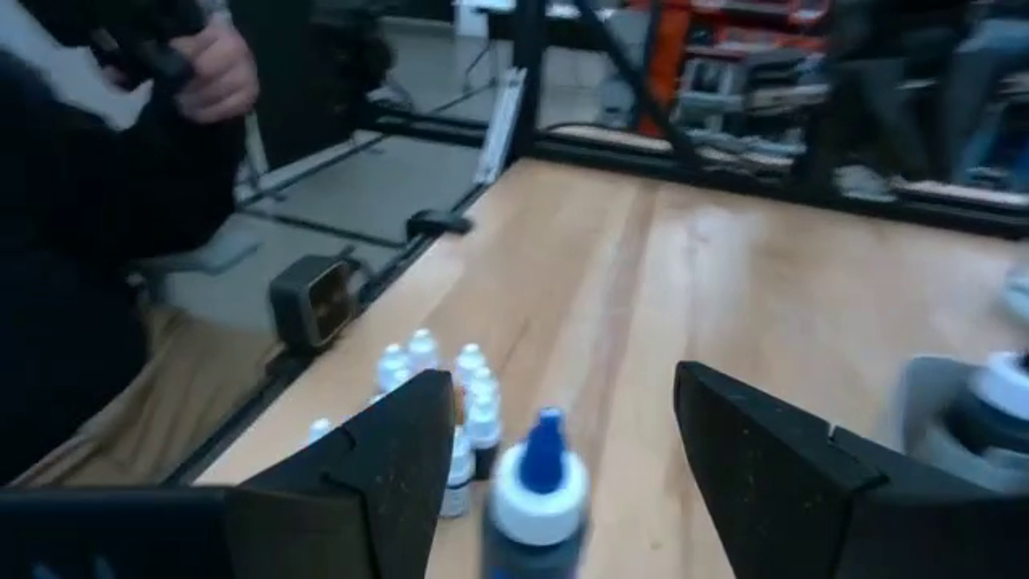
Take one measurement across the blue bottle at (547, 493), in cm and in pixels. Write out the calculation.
Physical size ~ 2.8 cm
Edges: (491, 493), (587, 493)
Size in the image = 587 - 491 = 96 px
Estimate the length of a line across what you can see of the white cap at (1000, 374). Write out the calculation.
Physical size ~ 2.3 cm
Edges: (1000, 353), (1000, 410)
Size in the image = 410 - 353 = 57 px
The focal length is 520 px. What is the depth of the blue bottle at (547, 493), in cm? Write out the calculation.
Depth = focal length * physical size / size in the image = 520 * 2.8 / 96 = 15.2 cm
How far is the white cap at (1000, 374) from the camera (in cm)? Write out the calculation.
Depth = focal length * physical size / size in the image = 520 * 2.3 / 57 = 21.0 cm
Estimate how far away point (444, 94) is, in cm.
321.3
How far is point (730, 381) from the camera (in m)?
0.10
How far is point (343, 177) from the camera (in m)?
2.71
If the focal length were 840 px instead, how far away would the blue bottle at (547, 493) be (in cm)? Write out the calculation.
Depth = focal length * physical size / size in the image = 840 * 2.8 / 96 = 24.5 cm
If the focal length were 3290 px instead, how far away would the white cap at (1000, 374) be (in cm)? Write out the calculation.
Depth = focal length * physical size / size in the image = 3290 * 2.3 / 57 = 132.8 cm
